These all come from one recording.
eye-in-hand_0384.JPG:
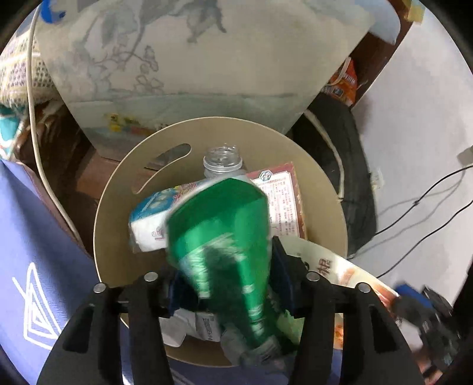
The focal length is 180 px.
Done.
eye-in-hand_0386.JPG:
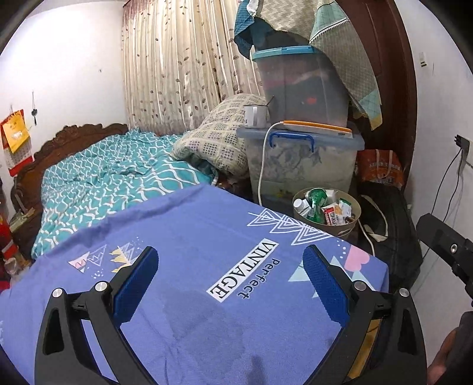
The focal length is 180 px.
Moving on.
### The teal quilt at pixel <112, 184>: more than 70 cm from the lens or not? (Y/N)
Y.

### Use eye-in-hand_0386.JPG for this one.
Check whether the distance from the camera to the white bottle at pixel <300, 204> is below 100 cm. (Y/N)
Y.

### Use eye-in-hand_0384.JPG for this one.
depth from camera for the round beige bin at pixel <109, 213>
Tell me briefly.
11.4 cm from the camera.

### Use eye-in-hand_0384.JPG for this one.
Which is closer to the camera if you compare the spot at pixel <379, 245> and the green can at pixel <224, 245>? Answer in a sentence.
It looks like the green can at pixel <224, 245> is nearer.

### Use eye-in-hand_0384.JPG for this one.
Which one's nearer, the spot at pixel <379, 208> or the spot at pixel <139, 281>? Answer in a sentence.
The spot at pixel <139, 281> is in front.

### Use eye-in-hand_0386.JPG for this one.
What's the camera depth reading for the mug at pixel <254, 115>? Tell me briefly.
Approximately 56.7 cm.

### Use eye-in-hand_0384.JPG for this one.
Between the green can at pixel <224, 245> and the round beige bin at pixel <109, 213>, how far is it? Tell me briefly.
Roughly 9.9 cm in a straight line.

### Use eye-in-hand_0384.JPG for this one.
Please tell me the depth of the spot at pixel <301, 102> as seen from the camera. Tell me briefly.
Roughly 17.1 cm from the viewpoint.

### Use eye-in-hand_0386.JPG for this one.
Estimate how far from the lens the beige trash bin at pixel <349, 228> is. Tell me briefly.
Looks like 40.5 cm.

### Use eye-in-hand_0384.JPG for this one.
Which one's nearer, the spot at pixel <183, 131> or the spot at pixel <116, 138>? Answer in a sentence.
That would be the spot at pixel <183, 131>.

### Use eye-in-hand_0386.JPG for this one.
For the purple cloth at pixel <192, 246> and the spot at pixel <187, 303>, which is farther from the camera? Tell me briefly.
the purple cloth at pixel <192, 246>

